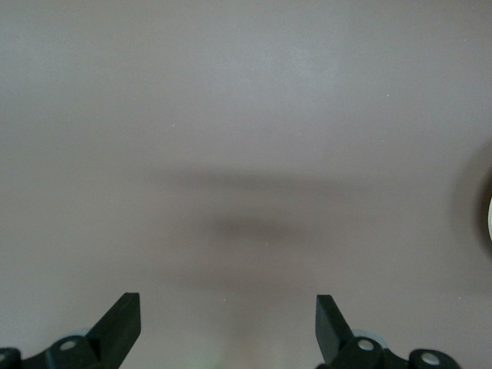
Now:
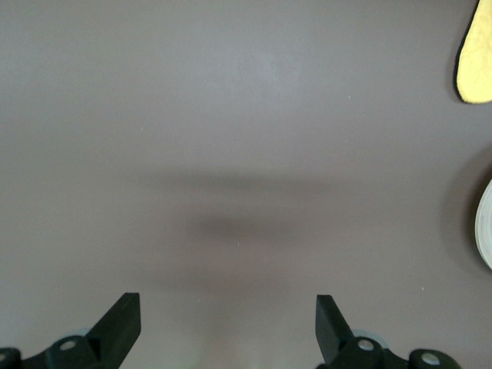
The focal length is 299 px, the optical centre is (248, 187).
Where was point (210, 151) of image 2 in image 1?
[241, 148]
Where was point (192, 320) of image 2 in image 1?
[217, 319]
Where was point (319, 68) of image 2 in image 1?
[357, 64]
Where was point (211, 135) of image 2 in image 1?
[242, 132]
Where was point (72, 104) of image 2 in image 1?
[105, 100]
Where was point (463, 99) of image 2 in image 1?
out of view
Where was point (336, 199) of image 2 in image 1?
[370, 201]
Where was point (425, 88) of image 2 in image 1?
[471, 85]
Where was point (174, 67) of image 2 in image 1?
[208, 62]
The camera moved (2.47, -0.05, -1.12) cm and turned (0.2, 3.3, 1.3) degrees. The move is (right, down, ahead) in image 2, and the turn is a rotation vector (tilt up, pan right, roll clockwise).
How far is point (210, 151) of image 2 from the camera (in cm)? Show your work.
Match in image 1: (241, 148)
Lens distortion: small
Without the rotation = (241, 148) rotated by (-0.2, -3.3, -1.3) degrees = (223, 149)
Shift in x = 223 - 210 = 13 px
Pixels from centre = 223 - 248 = -25 px
Depth = (focal length * move right - pixels from centre * move ahead) / shift = (299 * 2.47 - (-25) * (-1.12)) / 13 = (738.53 - 28) / 13 = 710.53 / 13 = 54.7 cm
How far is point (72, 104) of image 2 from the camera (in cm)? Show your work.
Match in image 1: (105, 100)
Lens distortion: small
Without the rotation = (105, 100) rotated by (-0.2, -3.3, -1.3) degrees = (81, 102)
Shift in x = 81 - 72 = 9 px, too small to triangulate
Depth by eye ≈ 52.4 cm
